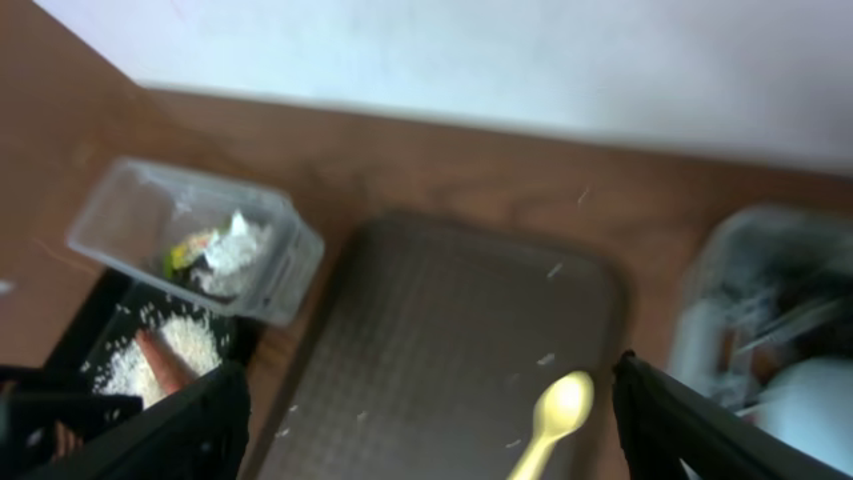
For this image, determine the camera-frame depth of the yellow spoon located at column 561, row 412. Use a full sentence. The photo places the yellow spoon located at column 561, row 412 at a depth of 36 centimetres.
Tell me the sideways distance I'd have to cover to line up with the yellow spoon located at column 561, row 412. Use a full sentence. Relative to the jaws, the side-to-side position of the yellow spoon located at column 561, row 412 is 11 centimetres to the right.
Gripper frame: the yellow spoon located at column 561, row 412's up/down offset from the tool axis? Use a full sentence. The tool-frame vertical offset from the gripper line to the yellow spoon located at column 561, row 412 comes out to 21 centimetres down.
